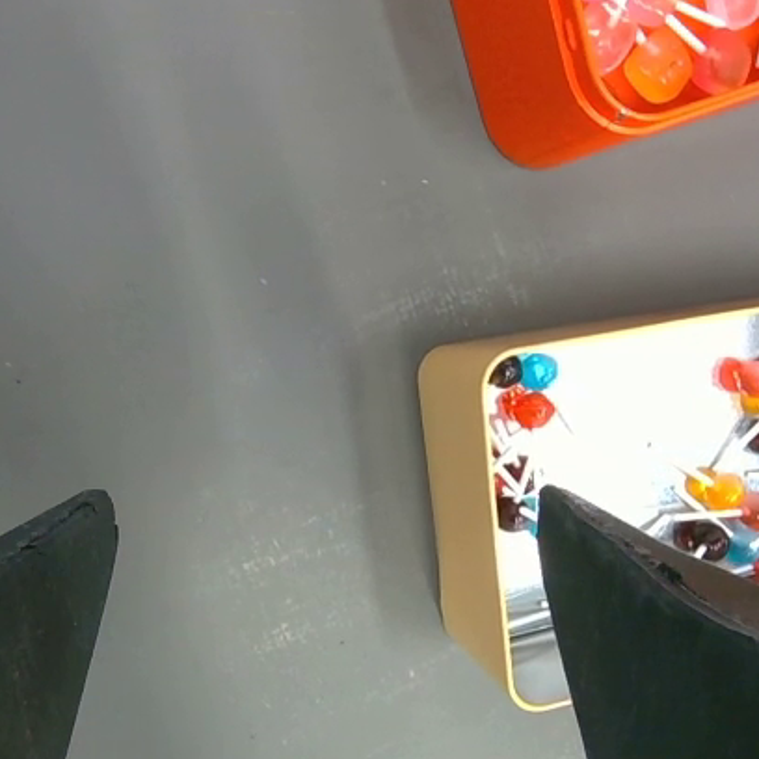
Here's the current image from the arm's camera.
Need the left-right offset of the orange tray at (551, 114) wrt the fingertips. Reply in plain English.
Something like 2.7 in to the right.
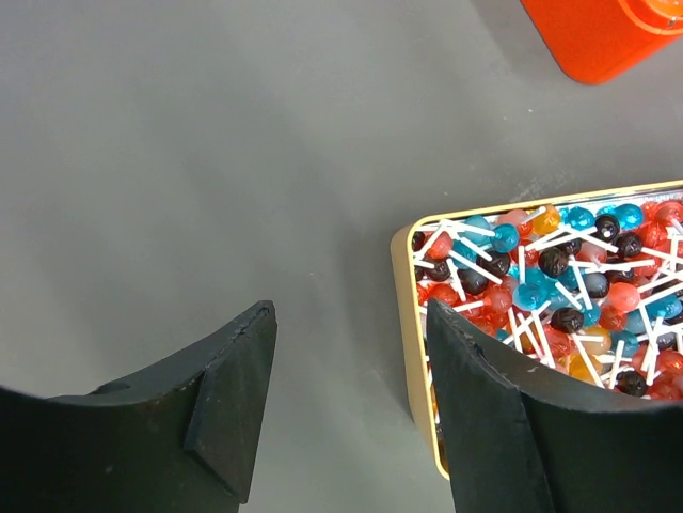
Need the left-right offset of the orange bin at (596, 37) wrt the fingertips. Reply in plain English.
Something like 4.6 in to the right.
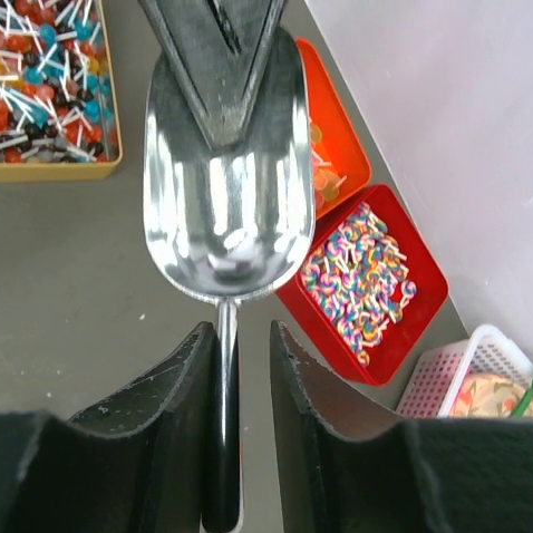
Need the left-right offset of the orange bin at (343, 172) wrt the fingertips. Reply in plain English.
Something like 4.7 in to the right.
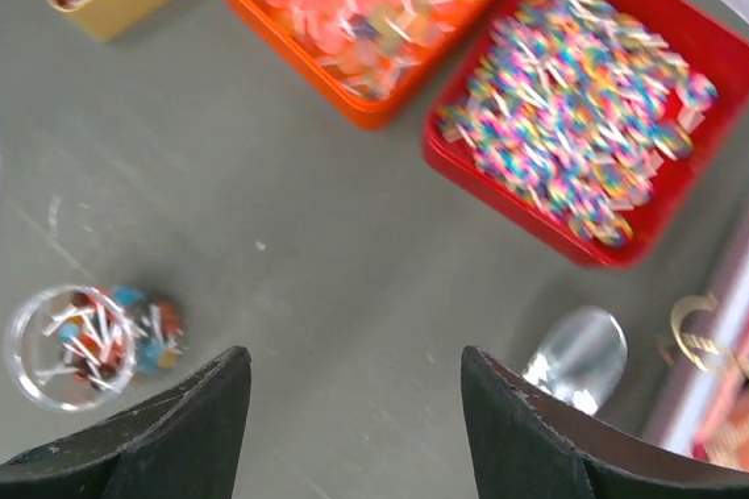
Need the left-right offset of the square red plastic tray at (715, 53) wrt the fingertips. Reply in plain English.
Something like 10.4 in to the right.
